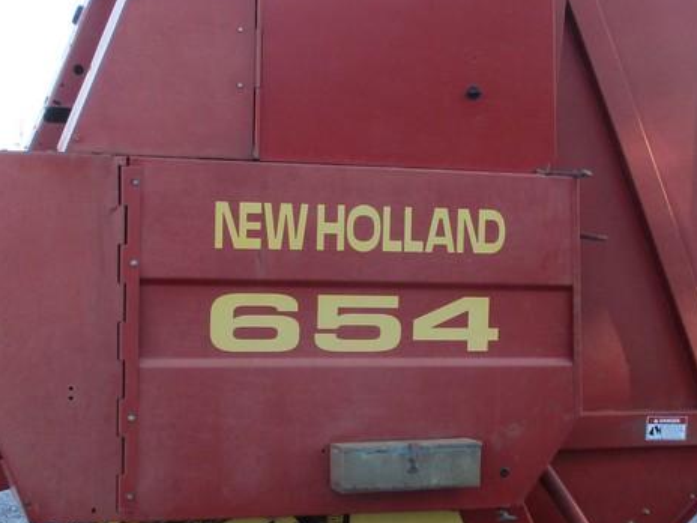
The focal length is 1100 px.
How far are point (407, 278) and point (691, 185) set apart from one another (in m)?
1.33

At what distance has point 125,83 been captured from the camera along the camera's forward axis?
337cm

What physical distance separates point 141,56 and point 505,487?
5.99 feet

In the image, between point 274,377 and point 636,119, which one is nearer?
point 274,377

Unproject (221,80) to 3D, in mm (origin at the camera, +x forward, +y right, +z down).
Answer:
(3464, -396, -559)

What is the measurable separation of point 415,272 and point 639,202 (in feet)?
3.43

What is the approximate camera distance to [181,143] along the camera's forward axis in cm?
340

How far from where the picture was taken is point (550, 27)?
3791 millimetres

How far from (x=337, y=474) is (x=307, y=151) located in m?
1.02

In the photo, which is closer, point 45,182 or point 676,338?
point 45,182

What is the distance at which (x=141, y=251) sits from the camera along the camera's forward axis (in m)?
3.29

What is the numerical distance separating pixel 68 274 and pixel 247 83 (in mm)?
813

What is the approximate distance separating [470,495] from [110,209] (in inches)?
59.2

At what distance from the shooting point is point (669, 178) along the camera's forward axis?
4145 millimetres

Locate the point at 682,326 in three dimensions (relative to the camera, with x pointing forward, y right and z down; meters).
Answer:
(4.14, 1.24, 0.25)

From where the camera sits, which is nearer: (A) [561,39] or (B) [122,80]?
(B) [122,80]

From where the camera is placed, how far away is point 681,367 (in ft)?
13.7

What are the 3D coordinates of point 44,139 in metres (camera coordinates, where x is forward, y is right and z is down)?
(4.58, -1.26, -0.51)

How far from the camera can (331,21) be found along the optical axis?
11.7ft

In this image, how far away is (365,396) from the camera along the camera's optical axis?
3.49 m

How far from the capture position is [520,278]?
362 centimetres
